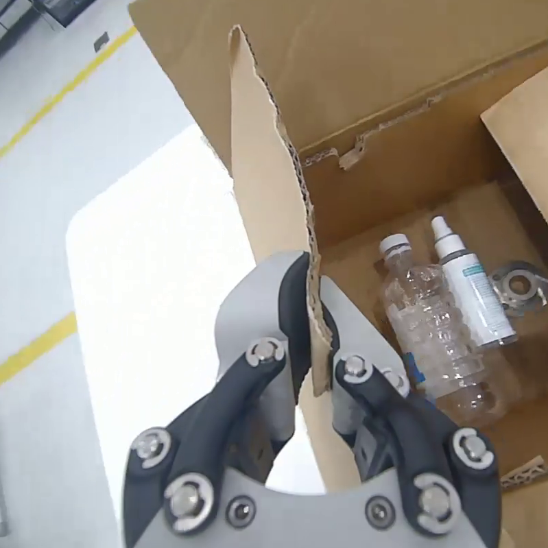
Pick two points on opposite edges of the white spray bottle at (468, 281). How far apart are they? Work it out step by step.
Physical size ~ 3.6 cm
Endpoints: (451, 290), (486, 273)
Size in the image = sqrt((486 - 451)**2 + (290 - 273)**2) = 39 px
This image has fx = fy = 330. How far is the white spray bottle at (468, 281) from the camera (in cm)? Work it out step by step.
Depth = focal length * physical size / size in the image = 330 * 3.6 / 39 = 30.5 cm
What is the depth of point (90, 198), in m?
1.563
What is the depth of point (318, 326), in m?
0.106
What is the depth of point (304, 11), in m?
0.201
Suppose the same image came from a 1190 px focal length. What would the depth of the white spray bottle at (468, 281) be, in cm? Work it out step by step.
Depth = focal length * physical size / size in the image = 1190 * 3.6 / 39 = 109.8 cm
